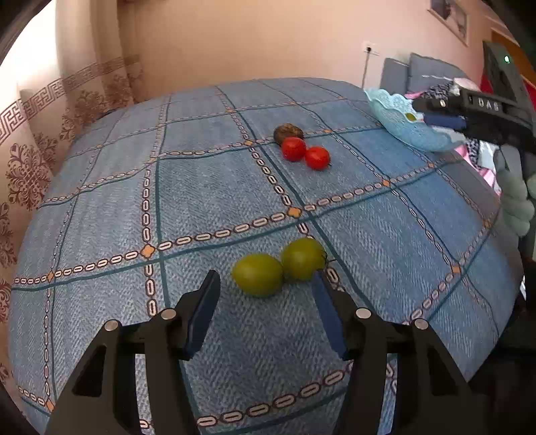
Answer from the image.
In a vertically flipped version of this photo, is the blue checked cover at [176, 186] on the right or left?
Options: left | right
left
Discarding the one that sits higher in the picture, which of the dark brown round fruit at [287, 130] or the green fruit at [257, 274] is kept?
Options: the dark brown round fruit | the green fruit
the green fruit
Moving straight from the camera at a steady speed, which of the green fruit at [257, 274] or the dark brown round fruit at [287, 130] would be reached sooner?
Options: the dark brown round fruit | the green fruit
the green fruit
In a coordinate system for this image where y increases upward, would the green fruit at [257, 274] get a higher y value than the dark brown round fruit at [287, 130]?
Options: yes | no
no
